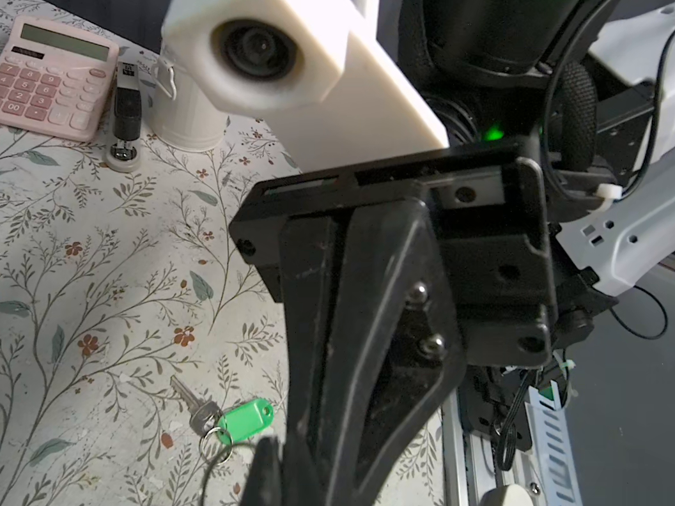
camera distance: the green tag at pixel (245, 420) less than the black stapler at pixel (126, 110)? Yes.
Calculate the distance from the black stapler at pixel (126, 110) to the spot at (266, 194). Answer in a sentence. distance from the black stapler at pixel (126, 110) to the spot at (266, 194) is roughly 13.0 inches
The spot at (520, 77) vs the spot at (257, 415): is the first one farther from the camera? No.
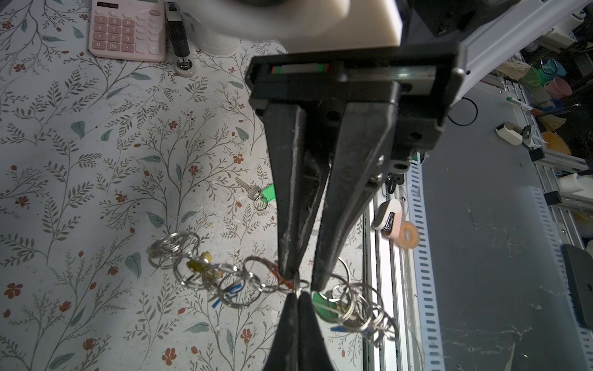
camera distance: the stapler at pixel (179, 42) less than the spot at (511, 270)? Yes.
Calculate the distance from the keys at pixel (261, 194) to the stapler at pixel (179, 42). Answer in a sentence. distance from the keys at pixel (261, 194) to the stapler at pixel (179, 42) is roughly 11.3 inches
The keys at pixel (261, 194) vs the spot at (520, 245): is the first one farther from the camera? No.
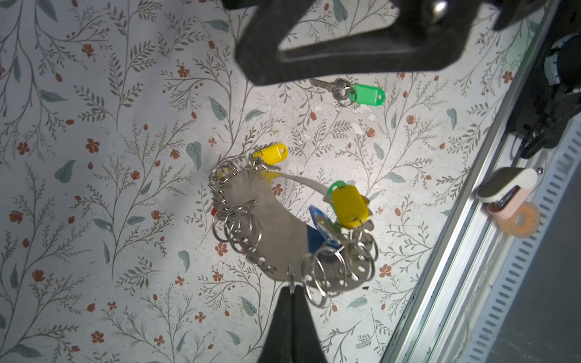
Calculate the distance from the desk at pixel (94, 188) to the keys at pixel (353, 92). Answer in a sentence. distance from the desk at pixel (94, 188) to the keys at pixel (353, 92) is roughly 13.9 inches
